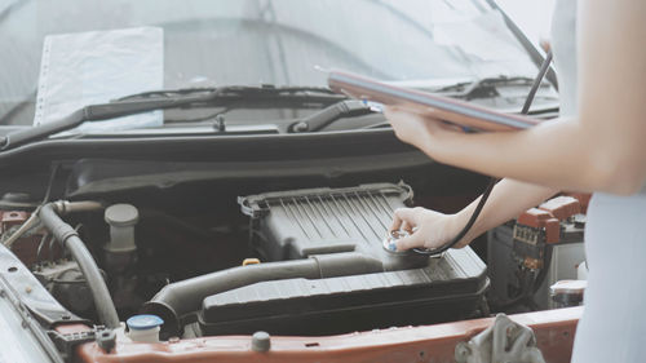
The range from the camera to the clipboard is one hundred twenty-nine centimetres.
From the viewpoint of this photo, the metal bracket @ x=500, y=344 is one hundred sixty-six centimetres away.
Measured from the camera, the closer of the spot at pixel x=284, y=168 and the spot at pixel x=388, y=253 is the spot at pixel x=388, y=253.
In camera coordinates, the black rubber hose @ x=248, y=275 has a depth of one hundred eighty-three centimetres.
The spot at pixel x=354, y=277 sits one hundred eighty-four centimetres from the camera.
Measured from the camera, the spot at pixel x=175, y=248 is two hundred twenty-one centimetres away.
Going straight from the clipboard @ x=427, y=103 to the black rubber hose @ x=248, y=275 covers sixty-four centimetres.
